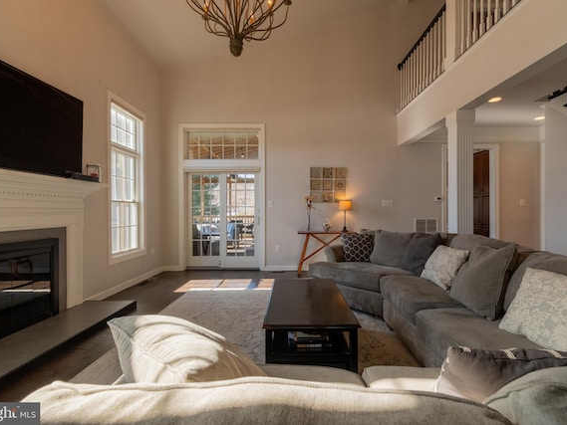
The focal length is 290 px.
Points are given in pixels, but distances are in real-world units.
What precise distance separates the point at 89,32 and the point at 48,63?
2.86 ft

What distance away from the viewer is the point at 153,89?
203 inches

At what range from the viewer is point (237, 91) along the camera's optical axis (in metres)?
5.45

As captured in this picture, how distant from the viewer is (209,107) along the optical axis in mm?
5462

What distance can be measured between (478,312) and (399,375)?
1096mm

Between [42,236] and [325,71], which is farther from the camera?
[325,71]

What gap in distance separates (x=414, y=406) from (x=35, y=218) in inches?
130

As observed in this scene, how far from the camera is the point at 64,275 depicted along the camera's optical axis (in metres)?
3.04

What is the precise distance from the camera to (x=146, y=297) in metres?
3.87

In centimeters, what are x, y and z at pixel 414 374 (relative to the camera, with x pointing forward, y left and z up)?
(117, -52, -65)

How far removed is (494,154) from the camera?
5495 millimetres

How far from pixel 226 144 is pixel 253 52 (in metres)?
1.75

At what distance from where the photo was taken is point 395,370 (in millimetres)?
1202

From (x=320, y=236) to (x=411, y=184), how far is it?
6.46ft

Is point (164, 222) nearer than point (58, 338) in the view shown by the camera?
No

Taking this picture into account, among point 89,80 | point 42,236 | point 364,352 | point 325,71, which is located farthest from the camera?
point 325,71

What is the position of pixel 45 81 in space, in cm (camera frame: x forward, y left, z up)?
(294, 233, 129)

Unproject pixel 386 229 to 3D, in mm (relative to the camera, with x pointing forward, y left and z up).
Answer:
(5453, -1919, -316)

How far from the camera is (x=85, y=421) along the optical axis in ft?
1.37

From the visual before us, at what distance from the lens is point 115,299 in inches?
149

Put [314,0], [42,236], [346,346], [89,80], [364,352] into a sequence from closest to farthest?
[346,346] → [364,352] → [42,236] → [89,80] → [314,0]

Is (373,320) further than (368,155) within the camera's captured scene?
No

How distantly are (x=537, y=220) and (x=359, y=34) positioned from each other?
483 centimetres
